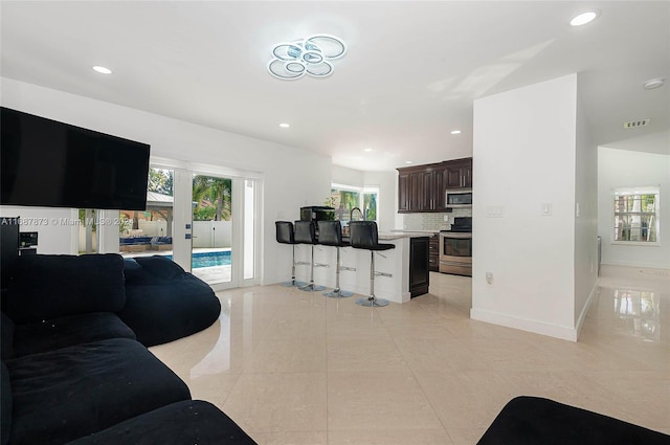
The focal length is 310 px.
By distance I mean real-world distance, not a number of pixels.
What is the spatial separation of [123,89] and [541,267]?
479 centimetres

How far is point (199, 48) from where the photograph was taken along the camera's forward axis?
2.51 m

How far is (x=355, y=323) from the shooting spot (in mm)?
3453

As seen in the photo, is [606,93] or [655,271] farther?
[655,271]

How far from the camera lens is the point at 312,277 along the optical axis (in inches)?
209

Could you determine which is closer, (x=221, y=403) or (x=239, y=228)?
(x=221, y=403)

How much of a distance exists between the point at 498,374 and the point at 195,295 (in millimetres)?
2842

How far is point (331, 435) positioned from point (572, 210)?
116 inches

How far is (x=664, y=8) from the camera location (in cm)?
202

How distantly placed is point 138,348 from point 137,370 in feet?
1.12

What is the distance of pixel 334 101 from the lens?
3553 mm

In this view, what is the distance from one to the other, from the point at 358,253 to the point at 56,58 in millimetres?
4074

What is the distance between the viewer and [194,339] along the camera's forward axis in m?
2.94

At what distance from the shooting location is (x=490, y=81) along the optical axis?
3.06 m

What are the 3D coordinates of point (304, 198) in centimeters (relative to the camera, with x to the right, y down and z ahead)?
(-61, -48, 612)

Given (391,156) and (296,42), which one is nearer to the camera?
(296,42)

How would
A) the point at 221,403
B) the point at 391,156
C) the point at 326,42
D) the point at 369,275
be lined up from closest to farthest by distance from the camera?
the point at 221,403, the point at 326,42, the point at 369,275, the point at 391,156

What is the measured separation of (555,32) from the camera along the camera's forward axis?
7.45 ft

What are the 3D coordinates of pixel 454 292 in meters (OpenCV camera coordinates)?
(1.93, 1.13, 4.96)

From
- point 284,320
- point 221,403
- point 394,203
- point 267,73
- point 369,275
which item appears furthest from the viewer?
point 394,203

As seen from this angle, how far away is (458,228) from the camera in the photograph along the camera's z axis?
6.69 meters

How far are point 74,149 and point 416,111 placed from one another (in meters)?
3.79

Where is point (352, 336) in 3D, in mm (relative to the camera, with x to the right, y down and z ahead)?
(171, 1127, 3037)
